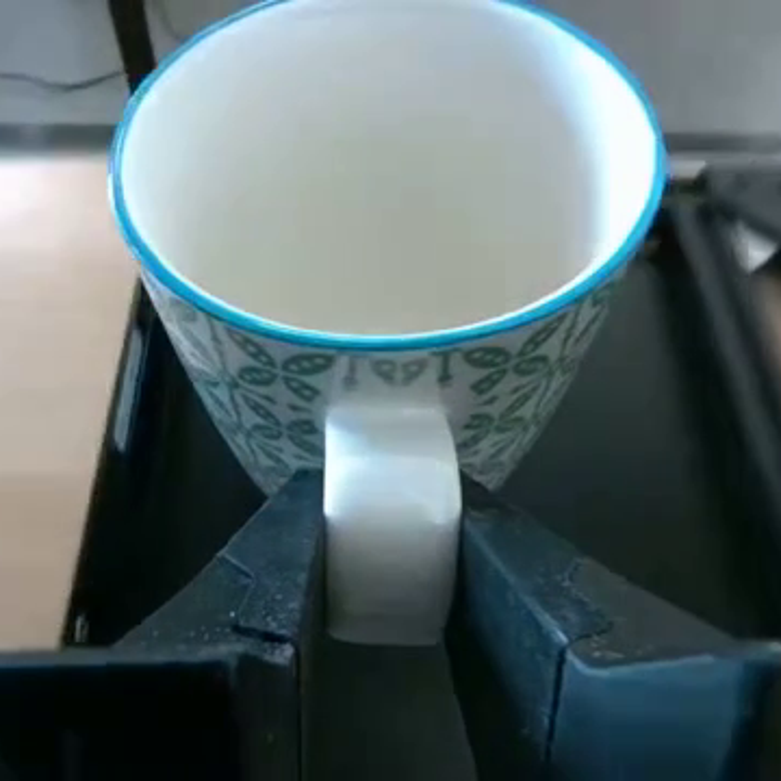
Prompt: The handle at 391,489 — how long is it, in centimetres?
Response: Physically, the handle at 391,489 is about 3.3 centimeters in length.

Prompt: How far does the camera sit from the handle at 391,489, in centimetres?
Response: Measured from the camera, the handle at 391,489 is 9.0 centimeters away.

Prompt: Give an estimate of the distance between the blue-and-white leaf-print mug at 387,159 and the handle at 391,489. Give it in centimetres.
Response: The distance from the blue-and-white leaf-print mug at 387,159 to the handle at 391,489 is 8.6 centimeters.

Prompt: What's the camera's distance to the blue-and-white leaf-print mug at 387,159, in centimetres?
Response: The distance between the lens and the blue-and-white leaf-print mug at 387,159 is 14.9 centimeters.

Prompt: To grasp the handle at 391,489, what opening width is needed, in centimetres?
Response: A grasp on the handle at 391,489 requires a jaw opening of about 1.7 centimeters.

